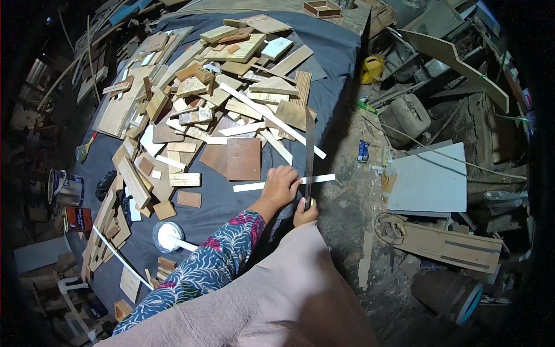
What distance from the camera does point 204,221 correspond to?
458 mm

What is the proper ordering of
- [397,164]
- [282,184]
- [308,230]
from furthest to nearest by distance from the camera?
[397,164], [308,230], [282,184]

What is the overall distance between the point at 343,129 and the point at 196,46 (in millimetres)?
1120

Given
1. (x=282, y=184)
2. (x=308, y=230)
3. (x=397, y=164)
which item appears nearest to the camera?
(x=282, y=184)

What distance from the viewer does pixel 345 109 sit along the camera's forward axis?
4.016 ft

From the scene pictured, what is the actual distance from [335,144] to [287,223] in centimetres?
93.1

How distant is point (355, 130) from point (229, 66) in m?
1.081

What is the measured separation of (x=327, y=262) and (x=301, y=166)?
25.7cm

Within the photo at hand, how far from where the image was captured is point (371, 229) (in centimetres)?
110.6

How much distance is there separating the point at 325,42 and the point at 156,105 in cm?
61.7

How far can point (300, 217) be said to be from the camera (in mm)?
481

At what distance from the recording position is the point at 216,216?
45.2cm

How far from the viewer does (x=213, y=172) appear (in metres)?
0.487

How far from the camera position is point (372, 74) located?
1.147 metres

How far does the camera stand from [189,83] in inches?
18.21

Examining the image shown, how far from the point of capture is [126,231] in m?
0.465

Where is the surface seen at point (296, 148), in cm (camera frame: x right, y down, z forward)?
(7.0, -7.3, 48.0)

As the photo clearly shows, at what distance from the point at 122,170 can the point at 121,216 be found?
0.182m

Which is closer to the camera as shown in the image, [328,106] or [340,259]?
[328,106]

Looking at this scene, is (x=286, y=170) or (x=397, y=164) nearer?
(x=286, y=170)

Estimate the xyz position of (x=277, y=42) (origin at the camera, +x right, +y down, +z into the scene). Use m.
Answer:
(0.022, -0.482, 0.516)

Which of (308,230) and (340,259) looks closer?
(308,230)

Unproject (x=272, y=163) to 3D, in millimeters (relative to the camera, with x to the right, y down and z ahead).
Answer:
(5, -30, 475)
